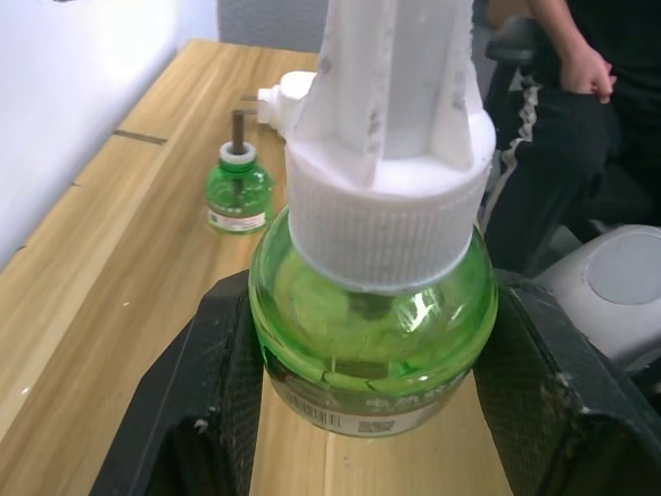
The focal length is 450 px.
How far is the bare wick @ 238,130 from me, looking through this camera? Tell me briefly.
Approximately 25.7 cm.

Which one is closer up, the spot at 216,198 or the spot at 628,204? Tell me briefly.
The spot at 216,198 is nearer.

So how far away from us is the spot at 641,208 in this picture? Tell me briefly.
Somewhere near 88.6 cm.

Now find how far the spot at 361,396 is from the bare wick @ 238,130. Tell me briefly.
Around 21.7 cm.

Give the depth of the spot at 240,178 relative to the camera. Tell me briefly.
Somewhere near 26.6 cm.

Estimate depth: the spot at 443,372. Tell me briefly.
Around 7.0 cm.

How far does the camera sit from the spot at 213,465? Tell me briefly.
Estimated at 6.1 cm.

